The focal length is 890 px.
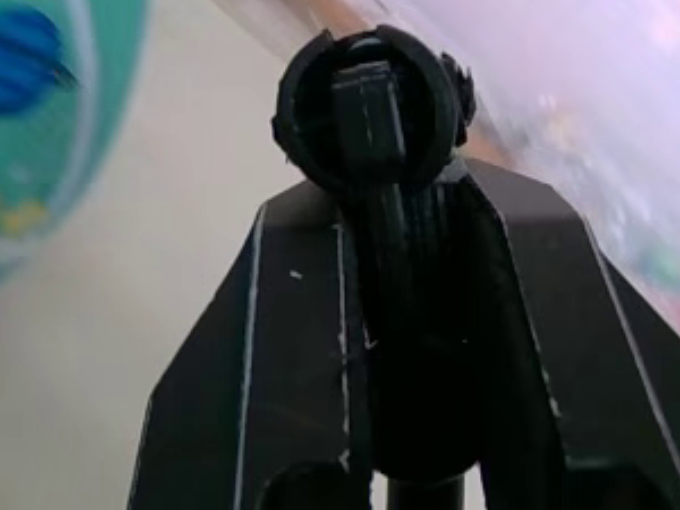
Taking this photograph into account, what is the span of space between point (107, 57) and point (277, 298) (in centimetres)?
12.8

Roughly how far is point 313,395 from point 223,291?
1.4cm

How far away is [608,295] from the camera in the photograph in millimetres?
72

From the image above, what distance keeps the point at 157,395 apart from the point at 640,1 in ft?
2.37

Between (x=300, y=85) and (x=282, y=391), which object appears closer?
(x=282, y=391)

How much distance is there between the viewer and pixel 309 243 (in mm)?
80

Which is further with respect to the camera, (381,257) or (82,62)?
(82,62)

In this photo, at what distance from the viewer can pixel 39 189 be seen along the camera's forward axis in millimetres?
181

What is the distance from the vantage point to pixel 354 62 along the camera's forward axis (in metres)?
0.09

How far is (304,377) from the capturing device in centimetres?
6.8

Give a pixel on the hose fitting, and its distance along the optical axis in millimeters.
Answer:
(368, 107), 84 millimeters

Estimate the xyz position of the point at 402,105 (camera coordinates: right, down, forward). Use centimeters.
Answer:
(0.6, -1.5, 8.7)

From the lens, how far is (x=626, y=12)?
0.71m

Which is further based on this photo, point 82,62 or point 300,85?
point 82,62

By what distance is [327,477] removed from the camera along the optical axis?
0.06 meters

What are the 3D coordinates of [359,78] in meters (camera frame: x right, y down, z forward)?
(0.002, -0.017, 0.085)

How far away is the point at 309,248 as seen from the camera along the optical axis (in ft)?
0.26
